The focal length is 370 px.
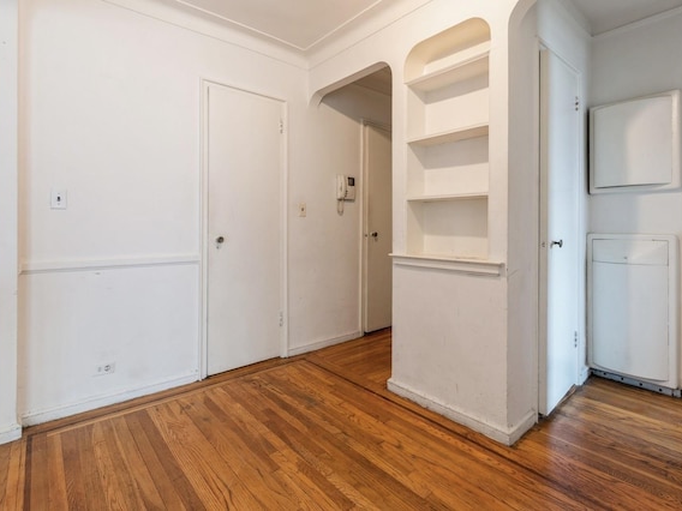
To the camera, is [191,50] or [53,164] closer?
[53,164]

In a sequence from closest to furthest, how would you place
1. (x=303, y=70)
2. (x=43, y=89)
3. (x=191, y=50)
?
(x=43, y=89), (x=191, y=50), (x=303, y=70)

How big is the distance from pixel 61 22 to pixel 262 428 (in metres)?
2.49

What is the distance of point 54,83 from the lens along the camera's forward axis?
6.72ft

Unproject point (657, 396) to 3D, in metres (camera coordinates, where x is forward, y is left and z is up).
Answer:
(2.34, -2.02, -0.90)

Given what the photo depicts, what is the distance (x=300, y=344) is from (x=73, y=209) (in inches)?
74.5

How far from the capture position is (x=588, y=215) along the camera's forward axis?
2.63m

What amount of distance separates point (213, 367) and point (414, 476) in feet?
5.48

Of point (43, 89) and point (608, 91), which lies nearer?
point (43, 89)

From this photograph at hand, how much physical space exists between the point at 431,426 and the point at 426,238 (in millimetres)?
1135

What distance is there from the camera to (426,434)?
1.93 m

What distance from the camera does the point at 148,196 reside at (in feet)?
7.75

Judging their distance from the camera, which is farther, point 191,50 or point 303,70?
point 303,70

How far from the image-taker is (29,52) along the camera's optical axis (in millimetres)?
1979

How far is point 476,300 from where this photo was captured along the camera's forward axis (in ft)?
6.46

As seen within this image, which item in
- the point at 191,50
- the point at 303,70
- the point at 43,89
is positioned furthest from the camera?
the point at 303,70

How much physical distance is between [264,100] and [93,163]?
4.27ft

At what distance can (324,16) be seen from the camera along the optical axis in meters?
2.49

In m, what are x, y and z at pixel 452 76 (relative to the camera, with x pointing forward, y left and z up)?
(2.16, -0.65, 1.05)

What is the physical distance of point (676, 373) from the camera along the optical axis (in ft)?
7.53

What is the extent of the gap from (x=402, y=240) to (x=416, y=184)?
0.37 meters

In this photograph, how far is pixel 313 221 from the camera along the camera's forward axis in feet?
10.6

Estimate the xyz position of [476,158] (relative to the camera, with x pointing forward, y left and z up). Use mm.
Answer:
(2170, -795, 568)
